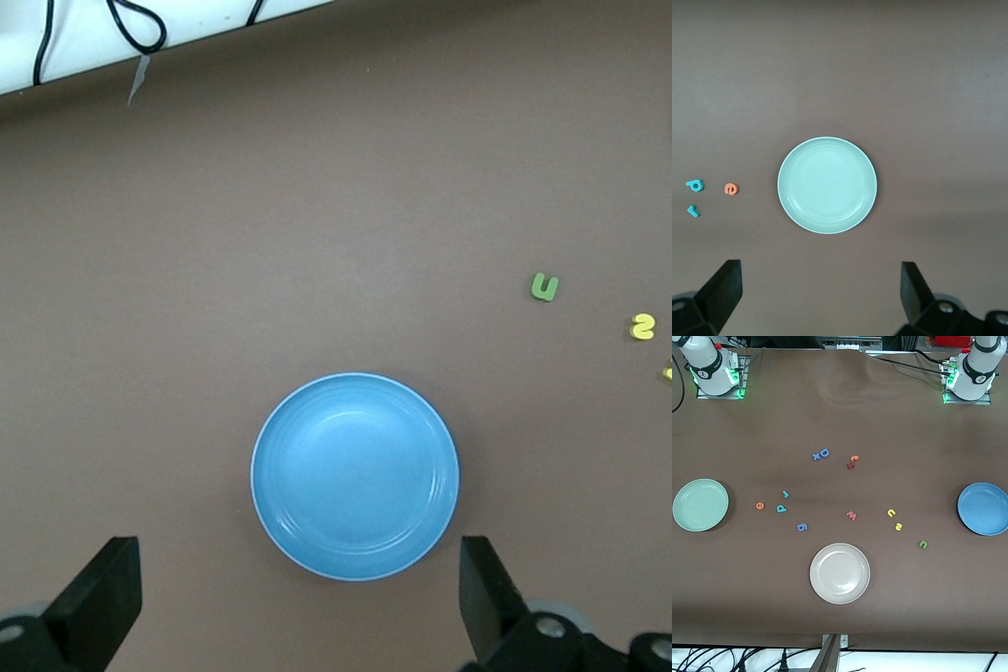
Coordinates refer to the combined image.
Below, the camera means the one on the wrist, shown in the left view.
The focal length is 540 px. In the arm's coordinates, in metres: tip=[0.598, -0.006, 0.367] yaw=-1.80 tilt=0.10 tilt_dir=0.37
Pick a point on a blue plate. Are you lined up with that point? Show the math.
Blue plate: pixel (355, 476)
Spot straight below the gripper: (347, 402)
Offset right in the image ~ 0.006 m
Offset up in the image ~ -0.074 m
Image right, in the arm's axes = (cos(yaw), sin(yaw)) = (cos(-1.80), sin(-1.80)) = (-0.227, -0.974)
Image up, in the arm's axes = (-sin(yaw), cos(yaw)) = (0.974, -0.227)
Move = offset right * image right + offset up * image up = 0.006 * (-0.227, -0.974) + (-0.074) * (0.974, -0.227) = (-0.073, 0.011) m
Target = tip + move = (0.598, -0.006) + (-0.073, 0.011) = (0.525, 0.005) m
Distance to move = sqrt((-0.073)**2 + 0.011**2) = 0.074 m
Lined up (within 0.02 m)? 0.074 >= 0.02, so no
